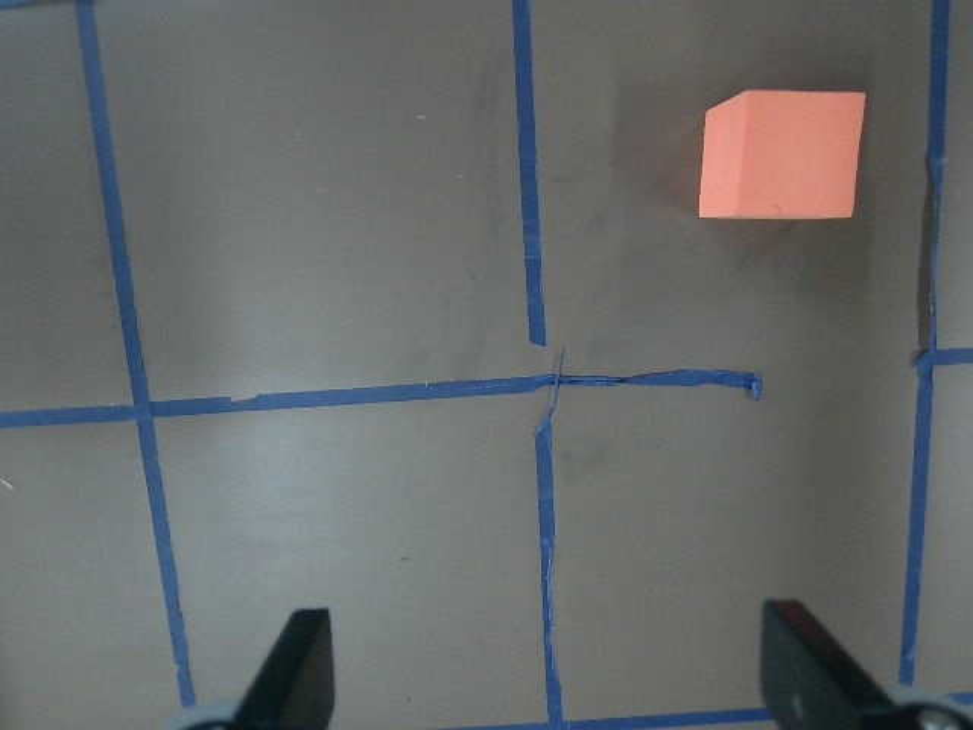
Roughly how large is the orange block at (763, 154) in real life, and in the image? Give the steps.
Physical size ~ 8.1 cm
Edges: (702, 153), (858, 156)
Size in pixels = sqrt((858 - 702)**2 + (156 - 153)**2) = 156 px
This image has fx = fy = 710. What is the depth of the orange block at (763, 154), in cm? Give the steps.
Depth = focal length * physical size / size in pixels = 710 * 8.1 / 156 = 36.9 cm
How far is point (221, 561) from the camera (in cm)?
45.4
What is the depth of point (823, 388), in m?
0.435
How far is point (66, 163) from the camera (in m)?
0.406
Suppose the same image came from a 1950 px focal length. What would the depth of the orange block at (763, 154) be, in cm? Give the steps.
Depth = focal length * physical size / size in pixels = 1950 * 8.1 / 156 = 101.2 cm
